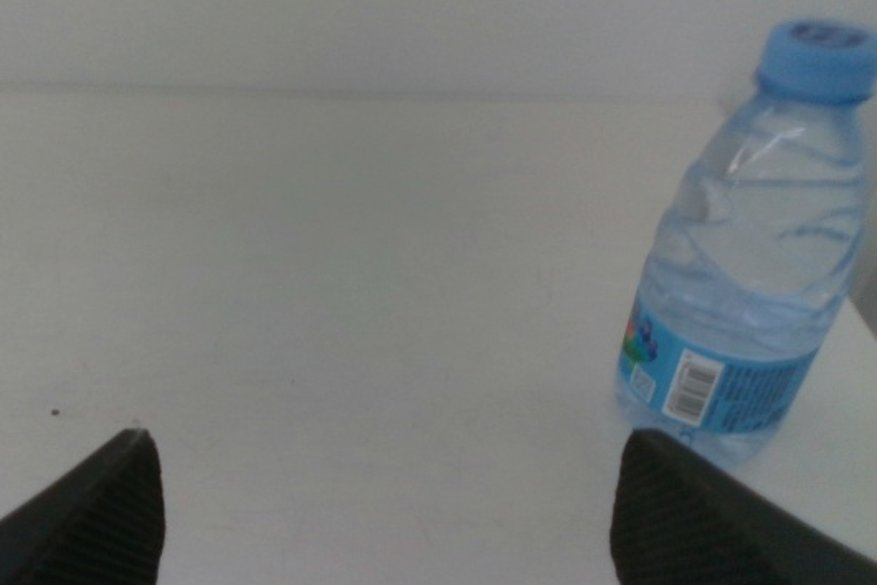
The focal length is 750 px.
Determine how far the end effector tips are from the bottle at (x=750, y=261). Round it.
About 7 in.
